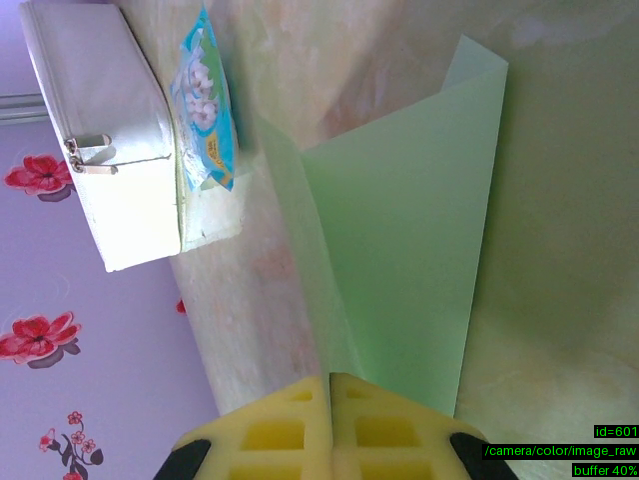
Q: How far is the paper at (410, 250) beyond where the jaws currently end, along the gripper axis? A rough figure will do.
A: 3cm in the pointing direction.
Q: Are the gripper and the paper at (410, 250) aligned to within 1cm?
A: no
